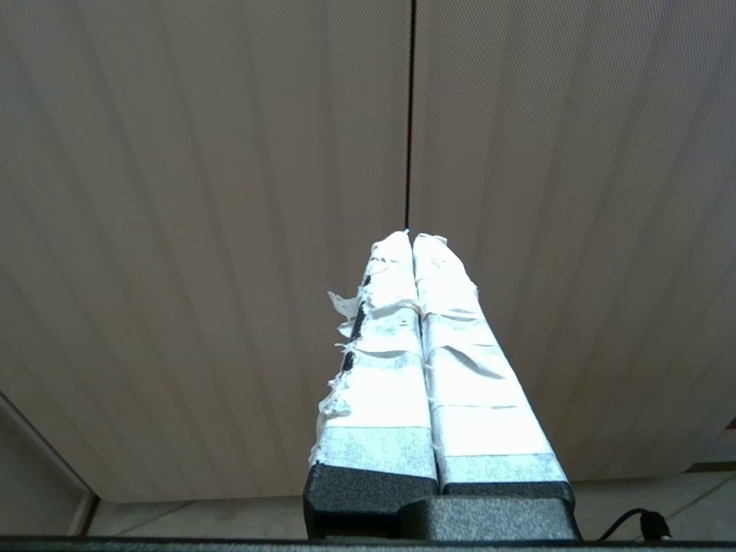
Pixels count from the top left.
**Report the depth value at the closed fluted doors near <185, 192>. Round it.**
14 in

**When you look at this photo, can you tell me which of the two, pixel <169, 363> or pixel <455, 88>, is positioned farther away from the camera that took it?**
pixel <169, 363>

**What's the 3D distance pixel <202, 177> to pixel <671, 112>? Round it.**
13 in

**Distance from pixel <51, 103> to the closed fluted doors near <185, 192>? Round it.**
4 in

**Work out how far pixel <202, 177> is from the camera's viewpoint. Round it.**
14 in

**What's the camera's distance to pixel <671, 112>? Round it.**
13 in

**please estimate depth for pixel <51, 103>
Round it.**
12 in

